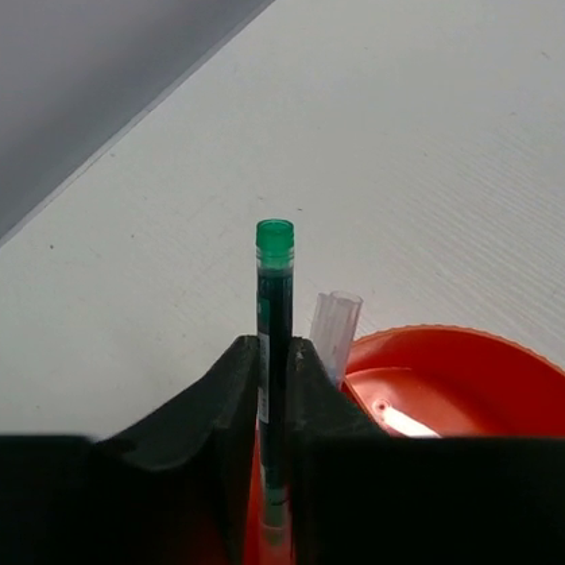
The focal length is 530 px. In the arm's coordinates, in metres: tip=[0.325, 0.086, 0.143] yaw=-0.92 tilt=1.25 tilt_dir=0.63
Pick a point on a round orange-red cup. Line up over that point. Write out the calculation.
Round orange-red cup: at (457, 382)
Where the gripper would land: (274, 349)
Gap right in the picture ~ 0.087 m
Gap up in the picture ~ 0.009 m (as if seen from straight overhead; perspective puts the point's pixel below the landing spot)
Picture right, in the arm's axes = (cos(yaw), sin(yaw)) = (cos(-0.92), sin(-0.92)) = (0.606, -0.796)
Picture up, in the arm's axes = (-sin(yaw), cos(yaw)) = (0.796, 0.606)
Move = gap right * picture right + gap up * picture up = 0.087 * (0.606, -0.796) + 0.009 * (0.796, 0.606) = (0.060, -0.064) m
New position = tip + move = (0.325, 0.086) + (0.060, -0.064) = (0.385, 0.022) m
Distance to move = sqrt(0.060**2 + (-0.064)**2) = 0.088 m
Already lined up (within 0.02 m)? 0.088 >= 0.02, so no
